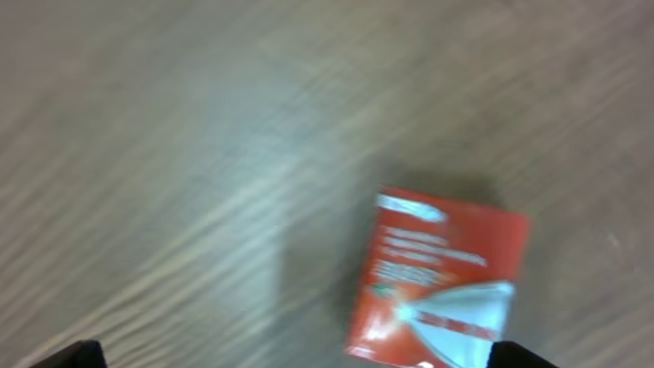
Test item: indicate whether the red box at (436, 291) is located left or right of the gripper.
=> right
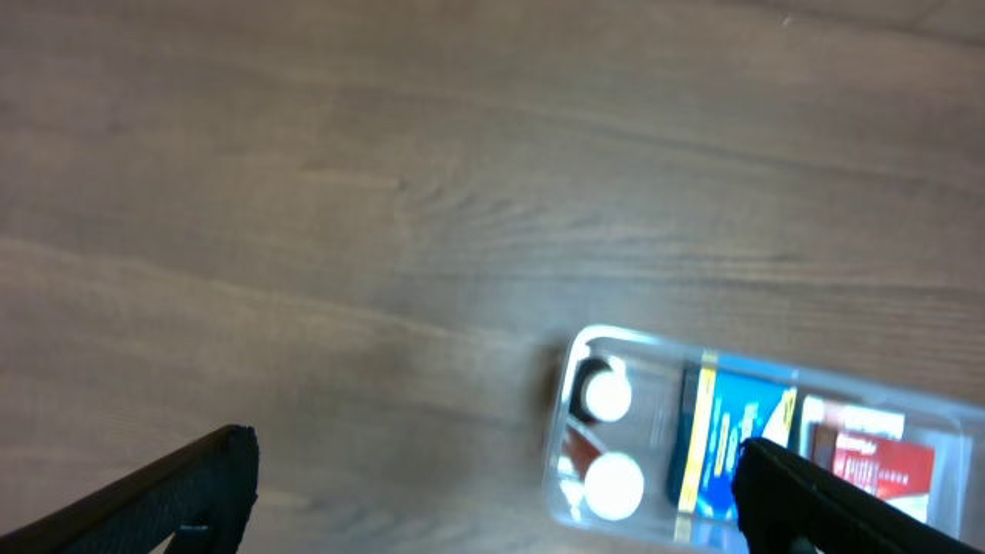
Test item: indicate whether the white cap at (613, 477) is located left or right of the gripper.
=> right
